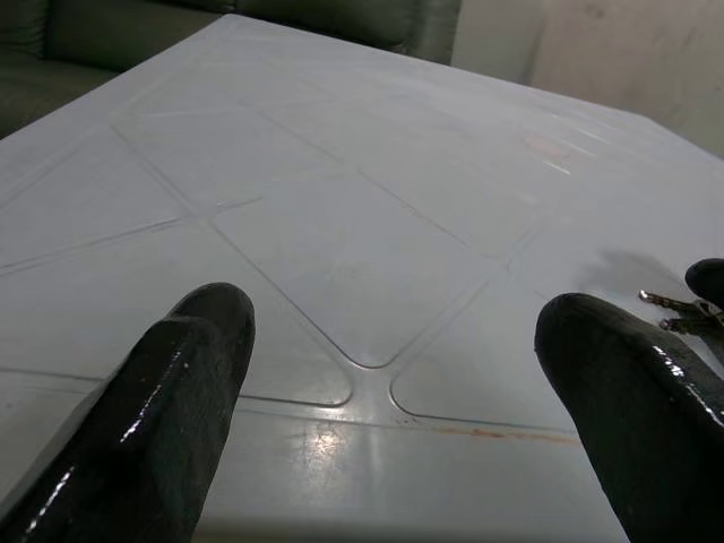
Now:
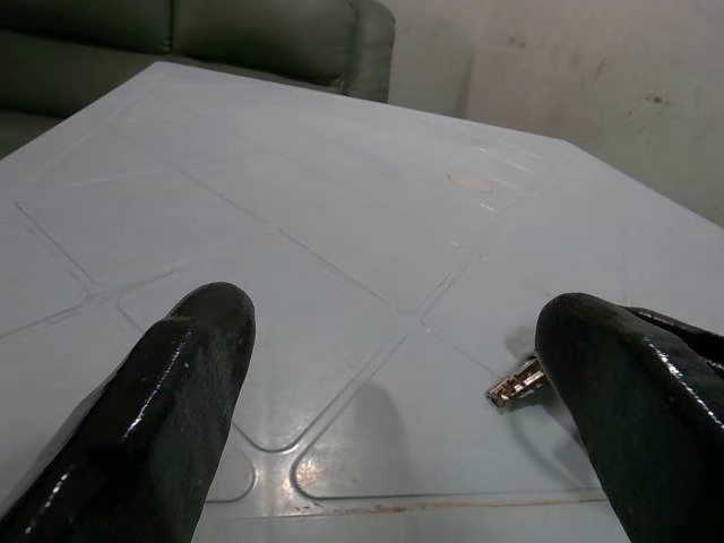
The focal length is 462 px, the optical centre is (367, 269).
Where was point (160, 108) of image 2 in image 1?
[234, 55]
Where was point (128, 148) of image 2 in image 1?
[208, 88]
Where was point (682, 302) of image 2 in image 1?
out of view
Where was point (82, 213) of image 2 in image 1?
[171, 140]
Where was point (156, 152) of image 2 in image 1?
[235, 93]
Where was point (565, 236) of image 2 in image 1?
[647, 206]
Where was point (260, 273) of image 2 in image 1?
[343, 209]
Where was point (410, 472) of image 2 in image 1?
[504, 402]
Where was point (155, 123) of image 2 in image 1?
[231, 68]
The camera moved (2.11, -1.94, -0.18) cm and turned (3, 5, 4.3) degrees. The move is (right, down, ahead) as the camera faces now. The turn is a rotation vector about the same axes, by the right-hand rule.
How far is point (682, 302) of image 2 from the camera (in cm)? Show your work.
Same point in image 1: out of view, so can't triangulate
Depth ~ 32.4 cm
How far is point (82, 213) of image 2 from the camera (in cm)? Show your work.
Same point in image 1: (171, 140)
Lens distortion: small
With the camera's turn undone = (171, 140) rotated by (-3, -5, -4.3) degrees = (116, 178)
Shift in y = 178 - 213 = -35 px
Pixels from centre = 178 - 269 = -91 px
Depth = (focal length * move down - pixels from centre * move ahead) / shift = (462 * (-1.94) - (-91) * (-0.18)) / (-35) = (-896.28 - 16.38) / (-35) = -912.66 / (-35) = 26.1 cm
